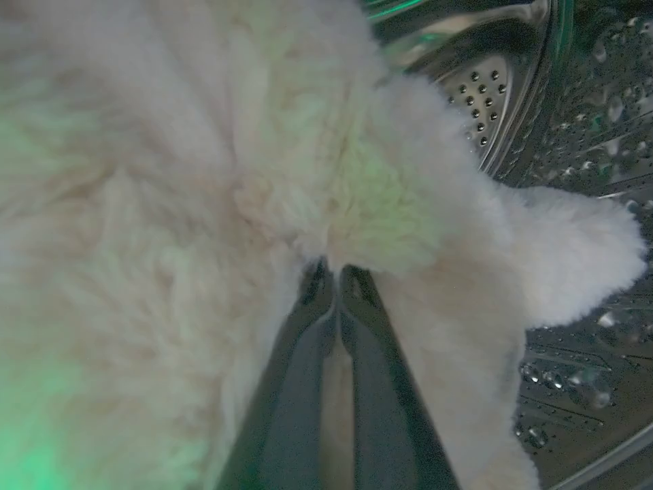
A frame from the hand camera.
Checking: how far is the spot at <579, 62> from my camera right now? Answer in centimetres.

It's about 27.5 centimeters away.

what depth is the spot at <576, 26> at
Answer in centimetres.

It's roughly 27.1 centimeters from the lens.

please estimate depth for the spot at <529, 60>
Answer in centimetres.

Estimated at 31.4 centimeters.

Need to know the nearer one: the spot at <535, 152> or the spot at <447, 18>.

The spot at <447, 18> is closer.

